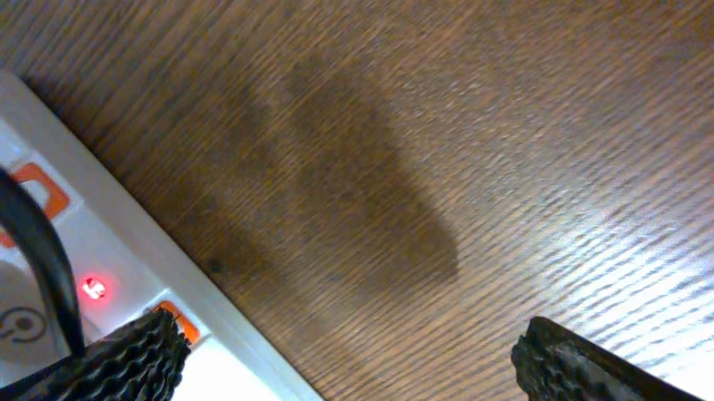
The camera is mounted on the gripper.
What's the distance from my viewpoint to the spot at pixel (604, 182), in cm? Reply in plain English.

Seen from the camera, the spot at pixel (604, 182) lies at a depth of 11 cm.

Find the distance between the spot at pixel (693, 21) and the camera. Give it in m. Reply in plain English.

Relative to the camera, the spot at pixel (693, 21) sits at a depth of 0.10 m.

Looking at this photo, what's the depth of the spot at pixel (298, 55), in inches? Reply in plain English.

From where the picture was taken, the spot at pixel (298, 55) is about 4 in away.

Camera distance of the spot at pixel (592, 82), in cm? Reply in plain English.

Looking through the camera, the spot at pixel (592, 82) is about 10 cm away.

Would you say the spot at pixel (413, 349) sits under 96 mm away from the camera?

no

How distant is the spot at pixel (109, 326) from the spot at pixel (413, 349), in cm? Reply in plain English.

The estimated distance from the spot at pixel (109, 326) to the spot at pixel (413, 349) is 10 cm.

